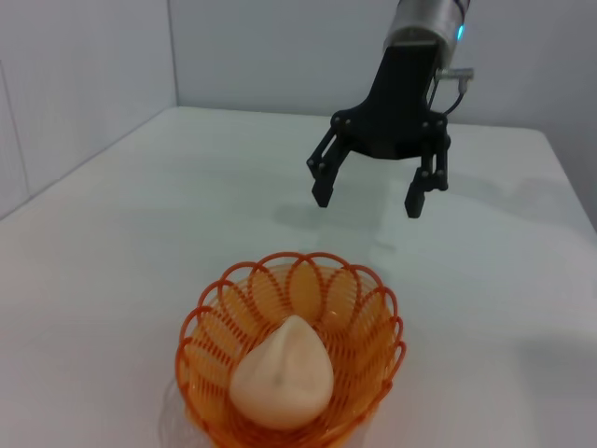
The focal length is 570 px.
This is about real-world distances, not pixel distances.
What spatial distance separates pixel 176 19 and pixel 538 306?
68.8cm

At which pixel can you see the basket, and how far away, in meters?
[373,327], 0.413 meters

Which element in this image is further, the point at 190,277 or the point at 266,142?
the point at 266,142

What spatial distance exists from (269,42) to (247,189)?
321 millimetres

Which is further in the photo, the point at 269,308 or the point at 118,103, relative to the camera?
the point at 118,103

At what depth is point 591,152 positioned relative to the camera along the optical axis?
0.876 metres

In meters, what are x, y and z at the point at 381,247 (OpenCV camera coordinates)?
(0.088, 0.021, 0.565)

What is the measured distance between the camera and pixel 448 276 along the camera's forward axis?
20.62 inches

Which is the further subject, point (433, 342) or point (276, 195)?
point (276, 195)

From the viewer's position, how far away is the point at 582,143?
2.870 ft

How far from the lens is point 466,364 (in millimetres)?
427

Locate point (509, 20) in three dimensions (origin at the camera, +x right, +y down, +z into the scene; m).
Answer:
(0.309, -0.293, 0.815)

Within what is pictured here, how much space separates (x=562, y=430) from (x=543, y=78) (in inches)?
24.23

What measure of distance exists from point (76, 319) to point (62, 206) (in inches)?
8.18

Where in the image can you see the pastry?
[282, 378]

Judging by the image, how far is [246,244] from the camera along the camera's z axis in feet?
1.854

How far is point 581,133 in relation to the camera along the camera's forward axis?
0.869 m

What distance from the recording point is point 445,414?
1.267 feet

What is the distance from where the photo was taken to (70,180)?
2.254ft
